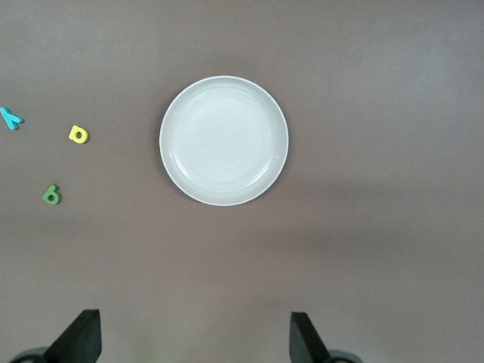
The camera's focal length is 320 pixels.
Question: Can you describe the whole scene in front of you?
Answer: I'm looking down at a smooth grey-brown surface with a white plate lying near the upper middle. Off to the left are three small pieces shaped like letters or numbers, one blue, one yellow and one green. The dark tips of my gripper come in at the bottom, and the rest of the surface is clear.

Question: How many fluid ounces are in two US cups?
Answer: 16 fluid ounces

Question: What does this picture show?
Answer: It shows a round white plate and three small colourful letter- or number-shaped pieces on a plain grey-brown surface, with two dark gripper fingers at the bottom edge.

Question: Is the beige plate seen at (223, 140) found on the right side of the jaws from the camera's view?
Answer: Yes

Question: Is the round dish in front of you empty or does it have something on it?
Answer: It's empty.

Question: What forward advance puts the fingertips level with the beige plate seen at (223, 140)? Measure in millimetres. No need to be exact.
Answer: 366 millimetres or so.

